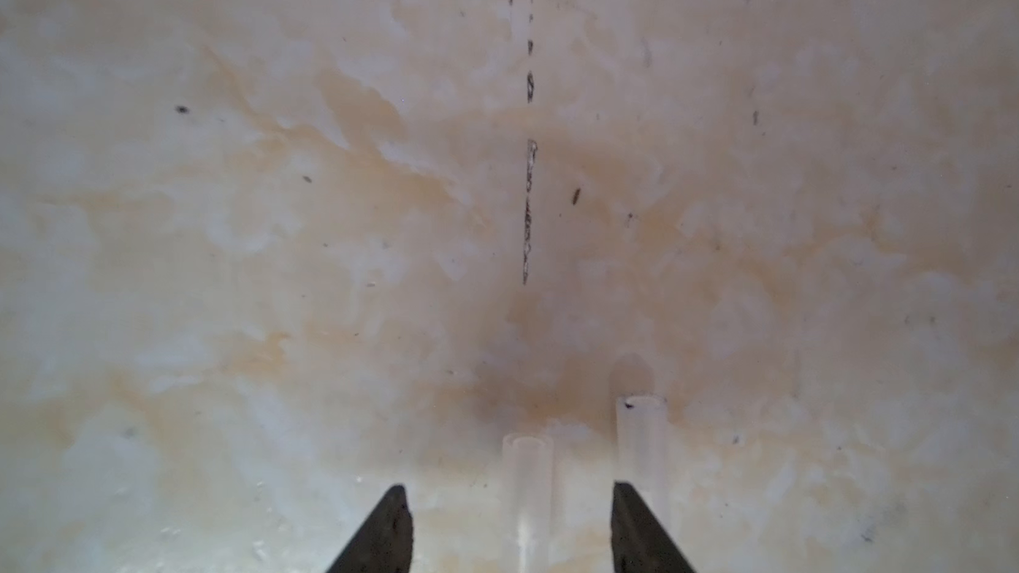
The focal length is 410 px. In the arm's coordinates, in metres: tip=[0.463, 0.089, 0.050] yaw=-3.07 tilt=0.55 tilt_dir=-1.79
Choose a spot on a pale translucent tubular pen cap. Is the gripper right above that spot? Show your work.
Pale translucent tubular pen cap: at (525, 484)
Where the gripper would land: (494, 461)
Offset right in the image ≈ 0.010 m
Offset up in the image ≈ -0.008 m
Image right, in the arm's axes = (cos(yaw), sin(yaw)) = (cos(-3.07), sin(-3.07)) = (-0.997, -0.072)
Image up, in the arm's axes = (-sin(yaw), cos(yaw)) = (0.072, -0.997)
Move = offset right × image right + offset up × image up = 0.010 × (-0.997, -0.072) + (-0.008) × (0.072, -0.997) = (-0.011, 0.007) m
Target = tip + move = (0.463, 0.089) + (-0.011, 0.007) = (0.452, 0.096) m
Length of the move = √((-0.011)² + 0.007²) = 0.013 m
Lined up (within 0.02 m)? 0.013 < 0.02, so yes
